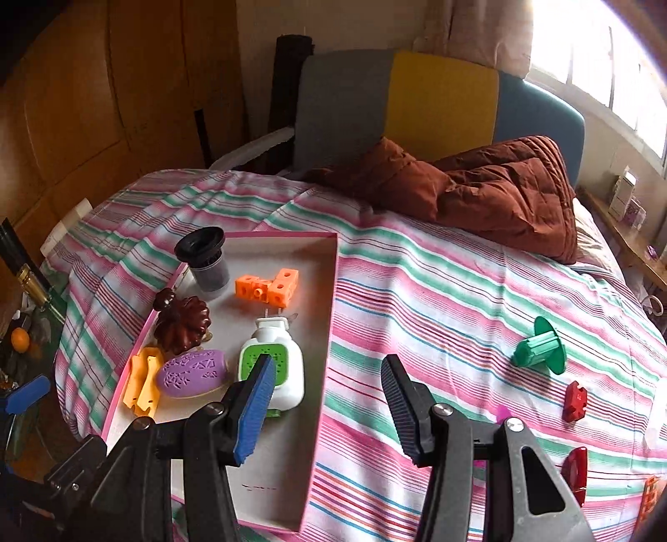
<question>How much distance separates the camera from the spot at column 393, row 84? Round it.</question>
<answer>around 0.64 metres</answer>
<question>Which sits in front relative to the camera, the spot at column 221, row 104 or the spot at column 502, row 171?</question>
<answer>the spot at column 502, row 171</answer>
<question>how far apart the spot at column 221, row 104 and the spot at column 299, row 224
Round it.</question>
<answer>around 1.18 metres</answer>
<question>Report the depth value at the spot at column 299, row 224. Round it.</question>
<answer>around 0.36 metres</answer>
<question>In this picture, how far from the camera is the spot at column 323, row 242? Round it.</question>
<answer>around 0.30 metres</answer>
